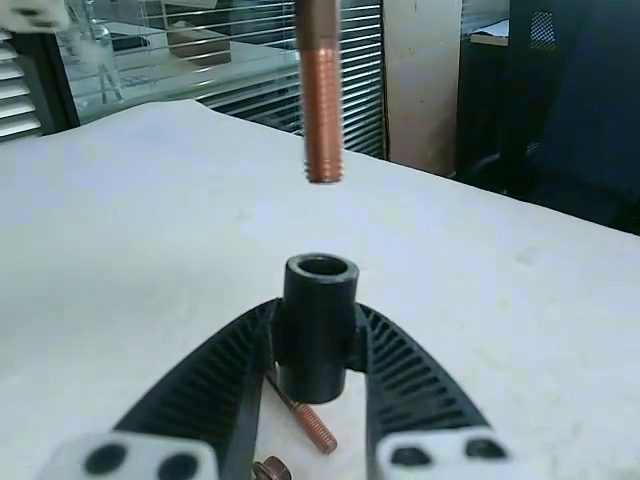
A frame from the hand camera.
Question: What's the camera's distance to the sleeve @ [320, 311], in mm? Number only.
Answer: 117

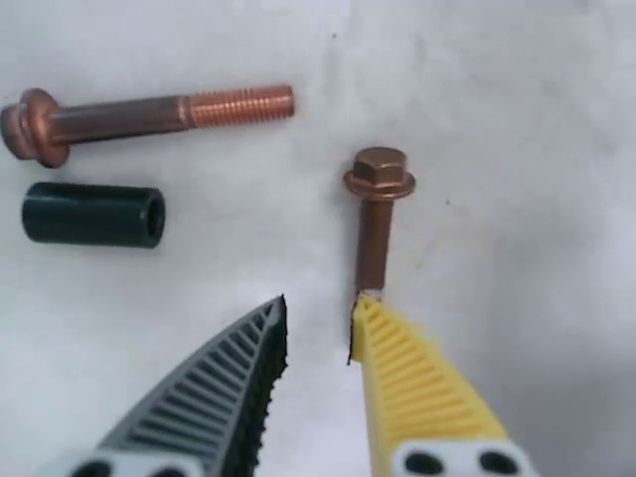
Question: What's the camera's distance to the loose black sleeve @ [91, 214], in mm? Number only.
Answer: 132

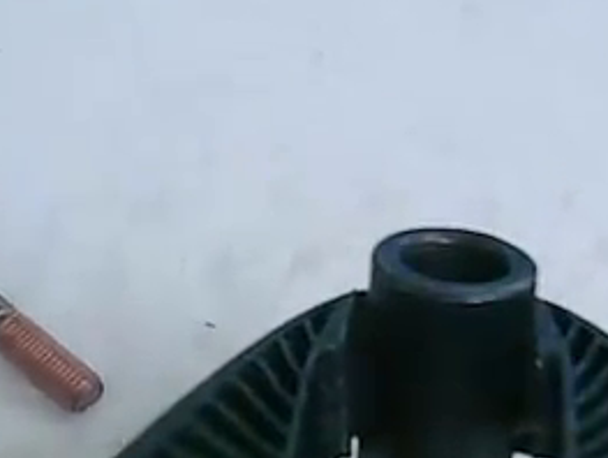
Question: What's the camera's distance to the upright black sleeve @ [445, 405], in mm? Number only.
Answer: 120

